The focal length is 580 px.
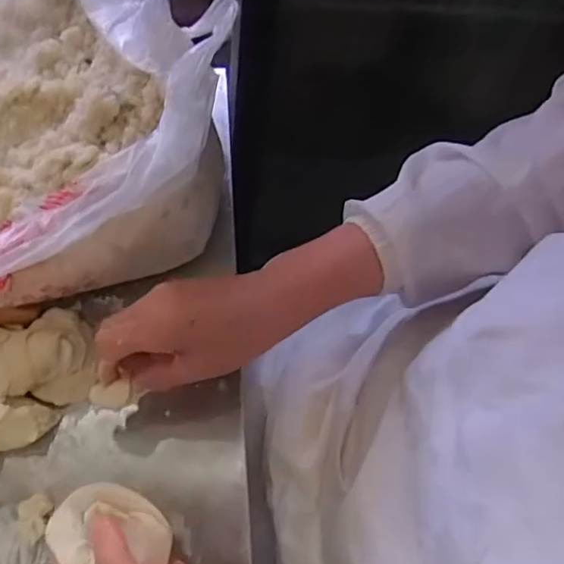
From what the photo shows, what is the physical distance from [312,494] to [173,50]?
0.369 meters

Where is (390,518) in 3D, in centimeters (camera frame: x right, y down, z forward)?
(7.1, 15.8, 40.1)

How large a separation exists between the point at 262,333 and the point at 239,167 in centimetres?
74.7

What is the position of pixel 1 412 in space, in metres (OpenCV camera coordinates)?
(-0.207, 0.096, 0.403)

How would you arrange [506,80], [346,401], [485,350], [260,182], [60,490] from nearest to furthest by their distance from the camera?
1. [485,350]
2. [60,490]
3. [346,401]
4. [506,80]
5. [260,182]

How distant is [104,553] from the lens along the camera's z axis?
32.1 centimetres

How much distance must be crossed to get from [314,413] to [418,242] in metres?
0.187

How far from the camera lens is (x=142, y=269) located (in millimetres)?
482

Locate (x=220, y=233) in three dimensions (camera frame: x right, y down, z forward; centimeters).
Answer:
(-5.9, -4.4, 53.3)

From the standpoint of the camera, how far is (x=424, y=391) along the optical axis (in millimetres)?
389

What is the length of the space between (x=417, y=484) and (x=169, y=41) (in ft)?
1.112

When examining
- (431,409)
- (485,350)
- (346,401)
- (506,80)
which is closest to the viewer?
(485,350)

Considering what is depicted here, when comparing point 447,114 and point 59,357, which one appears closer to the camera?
point 59,357

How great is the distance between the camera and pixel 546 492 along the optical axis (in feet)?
0.822

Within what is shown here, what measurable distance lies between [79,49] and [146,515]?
0.359 m

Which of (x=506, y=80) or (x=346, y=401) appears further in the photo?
(x=506, y=80)

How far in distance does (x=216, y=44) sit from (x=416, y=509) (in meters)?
0.331

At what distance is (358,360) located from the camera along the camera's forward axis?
503 mm

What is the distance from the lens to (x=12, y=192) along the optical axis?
389mm

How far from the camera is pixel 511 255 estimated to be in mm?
410

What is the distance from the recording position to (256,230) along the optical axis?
3.813 ft

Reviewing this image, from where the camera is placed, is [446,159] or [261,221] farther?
[261,221]

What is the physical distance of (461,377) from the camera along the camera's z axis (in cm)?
34.8
